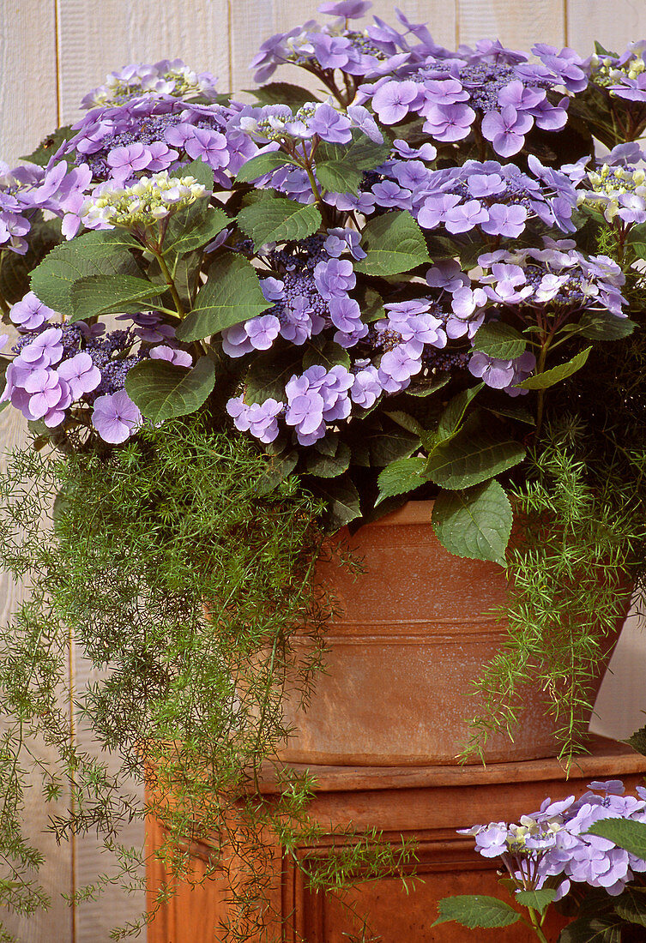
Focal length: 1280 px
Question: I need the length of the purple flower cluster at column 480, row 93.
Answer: I'd say 19.3 centimeters.

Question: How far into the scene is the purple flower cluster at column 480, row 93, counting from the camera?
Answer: Estimated at 109.3 centimeters.

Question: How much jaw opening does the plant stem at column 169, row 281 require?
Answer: 0.5 centimeters wide.

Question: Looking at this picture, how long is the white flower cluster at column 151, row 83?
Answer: Around 12.4 centimeters, longest side.

